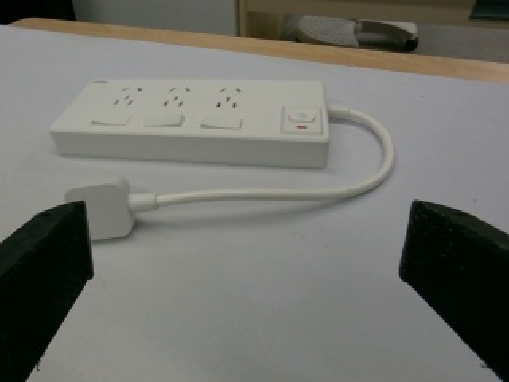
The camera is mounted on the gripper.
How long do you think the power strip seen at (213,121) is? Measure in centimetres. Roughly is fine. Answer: 21cm
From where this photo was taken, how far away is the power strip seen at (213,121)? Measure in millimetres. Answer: 254mm
